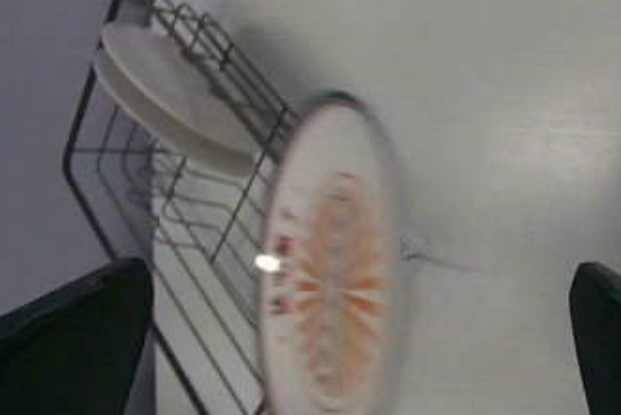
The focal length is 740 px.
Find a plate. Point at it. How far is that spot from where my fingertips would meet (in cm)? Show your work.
Where the fingertips would meet: at (357, 275), depth ≈ 14.9 cm
Plate: at (229, 162), depth ≈ 64.9 cm
Ahead = object depth − fingertip depth = 64.9 − 14.9 = 50.0 cm
Right of the fingertips ≈ -13.2 cm
Down from the fingertips ≈ -3.5 cm
Total distance = √(ahead² + right² + down²) = √(50.0² + (-13.2)² + (-3.5)²) = 51.8 cm
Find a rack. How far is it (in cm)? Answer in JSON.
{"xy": [137, 186], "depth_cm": 95.3}
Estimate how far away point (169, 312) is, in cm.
89.8
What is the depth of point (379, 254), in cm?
32.7
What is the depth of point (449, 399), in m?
0.603
